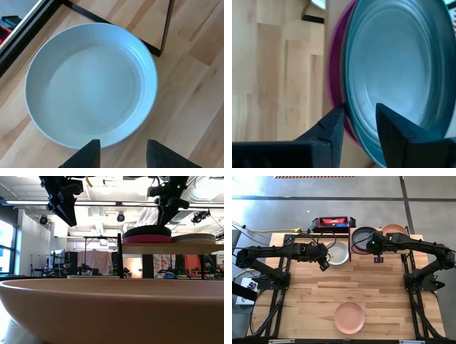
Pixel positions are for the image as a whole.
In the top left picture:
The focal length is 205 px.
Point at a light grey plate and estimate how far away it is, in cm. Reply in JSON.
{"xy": [90, 84], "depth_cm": 32.1}
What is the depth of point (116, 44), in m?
0.32
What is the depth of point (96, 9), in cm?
35.9
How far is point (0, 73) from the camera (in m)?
0.34
